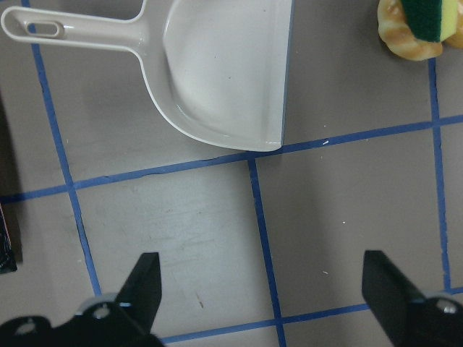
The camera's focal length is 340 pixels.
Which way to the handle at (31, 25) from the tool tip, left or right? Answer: left
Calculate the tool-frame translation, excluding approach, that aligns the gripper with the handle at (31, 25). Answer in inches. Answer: left by 9 and up by 6
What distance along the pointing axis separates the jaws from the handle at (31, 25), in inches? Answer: 9
